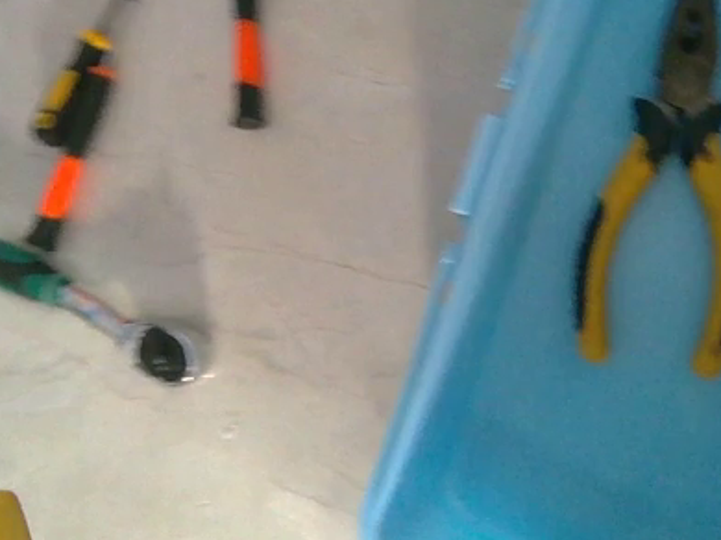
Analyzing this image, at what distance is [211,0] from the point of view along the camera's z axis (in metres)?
0.34

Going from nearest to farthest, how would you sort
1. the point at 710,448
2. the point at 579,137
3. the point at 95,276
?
the point at 710,448
the point at 579,137
the point at 95,276

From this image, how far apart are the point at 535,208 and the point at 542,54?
0.07m

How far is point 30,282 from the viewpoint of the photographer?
355 mm

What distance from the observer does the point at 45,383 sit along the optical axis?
0.37 metres

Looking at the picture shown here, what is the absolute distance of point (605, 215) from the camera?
259 mm

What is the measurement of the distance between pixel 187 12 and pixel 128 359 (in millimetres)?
169

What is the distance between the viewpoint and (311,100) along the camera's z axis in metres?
0.32

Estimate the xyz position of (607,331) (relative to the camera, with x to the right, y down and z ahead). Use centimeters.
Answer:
(9.0, 2.2, 26.2)

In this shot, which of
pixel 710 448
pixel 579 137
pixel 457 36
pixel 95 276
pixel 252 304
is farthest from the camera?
pixel 95 276

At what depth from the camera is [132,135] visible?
358 mm

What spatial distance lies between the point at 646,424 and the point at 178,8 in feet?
0.92

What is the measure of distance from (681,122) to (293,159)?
16.0cm

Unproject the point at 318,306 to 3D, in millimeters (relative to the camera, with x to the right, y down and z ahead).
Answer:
(-18, 15, 315)

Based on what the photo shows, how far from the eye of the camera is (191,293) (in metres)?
0.34

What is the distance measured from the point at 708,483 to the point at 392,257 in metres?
0.14

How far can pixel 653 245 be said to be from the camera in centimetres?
26.3

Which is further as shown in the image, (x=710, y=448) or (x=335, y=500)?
(x=335, y=500)

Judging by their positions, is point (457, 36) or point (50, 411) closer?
point (457, 36)

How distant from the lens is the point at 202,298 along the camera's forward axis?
0.34 m

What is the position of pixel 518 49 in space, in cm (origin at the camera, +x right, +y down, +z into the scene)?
(4.8, -6.7, 21.8)

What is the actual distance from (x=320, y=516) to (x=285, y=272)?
4.14 inches

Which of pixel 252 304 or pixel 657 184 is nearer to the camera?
pixel 657 184
